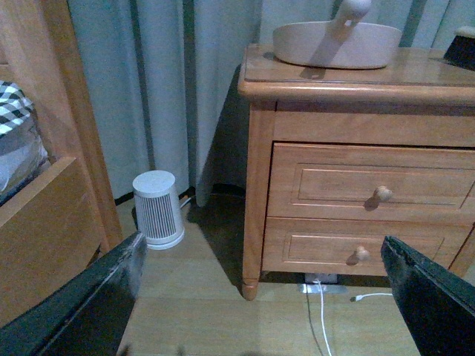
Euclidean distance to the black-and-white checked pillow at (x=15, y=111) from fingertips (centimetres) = 40.8
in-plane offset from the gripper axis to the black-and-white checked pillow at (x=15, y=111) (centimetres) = 28.7 left, 3.8 down
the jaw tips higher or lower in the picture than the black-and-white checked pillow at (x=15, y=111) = lower
